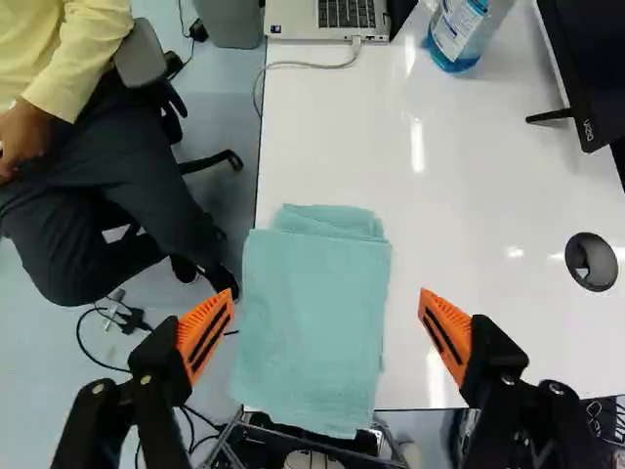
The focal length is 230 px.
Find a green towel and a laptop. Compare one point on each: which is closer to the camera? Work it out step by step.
Green towel: at (312, 318), depth ≈ 29.7 cm
Laptop: at (342, 15), depth ≈ 41.1 cm
Depths: 29.7 < 41.1
Closer: green towel
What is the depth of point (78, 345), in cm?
99.9
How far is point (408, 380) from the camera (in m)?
0.30
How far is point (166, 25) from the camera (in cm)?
139.2
